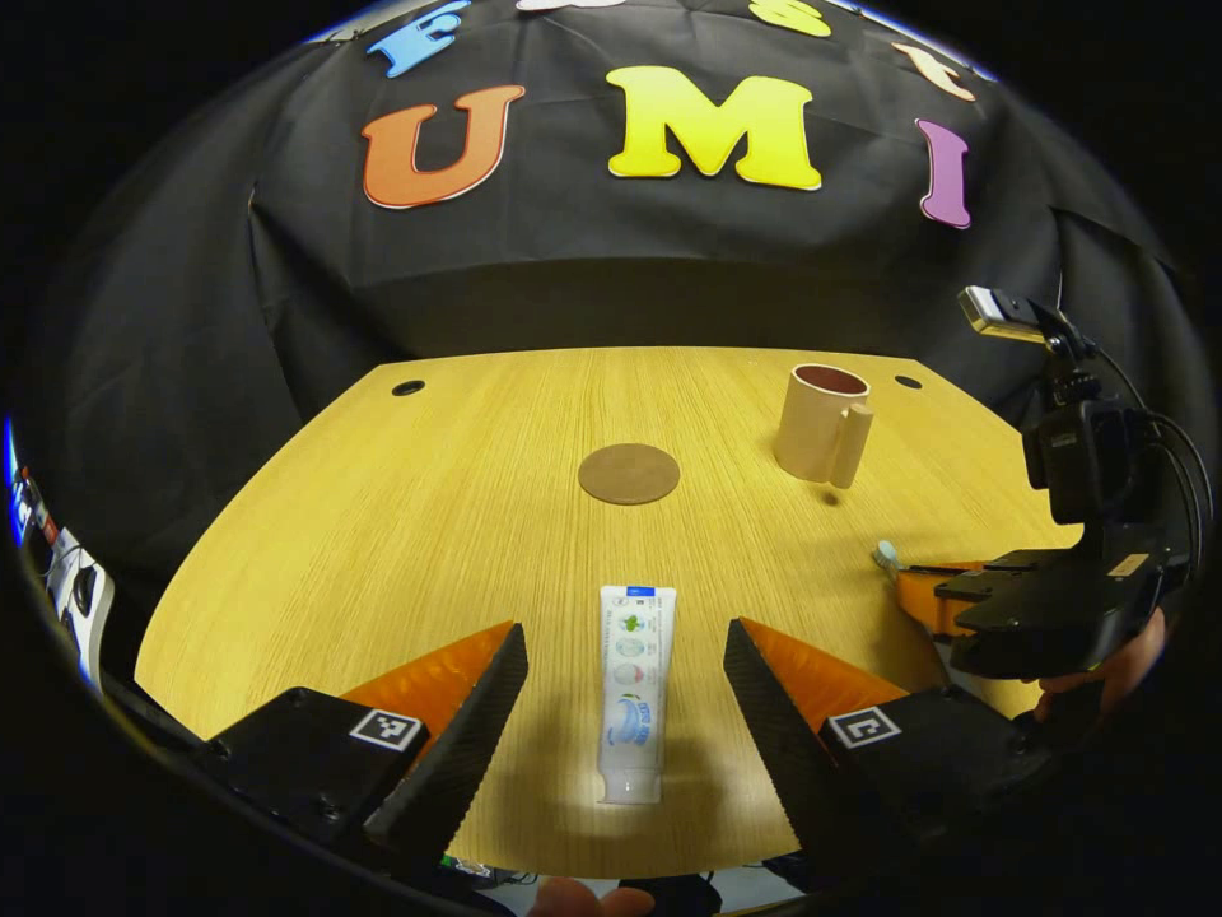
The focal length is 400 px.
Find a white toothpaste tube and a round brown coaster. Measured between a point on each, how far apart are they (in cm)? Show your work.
White toothpaste tube: pixel (638, 606), depth ≈ 21.2 cm
Round brown coaster: pixel (626, 473), depth ≈ 33.8 cm
Gap across the image ≈ 8.2 cm
Depth gap = 33.8 - 21.2 = 12.6 cm
Distance = sqrt(gap across the image^2 + depth gap^2) = sqrt(8.2^2 + 12.6^2) = 15.0 cm
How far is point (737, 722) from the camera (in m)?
0.16
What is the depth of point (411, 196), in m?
0.45
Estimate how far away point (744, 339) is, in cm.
62.1
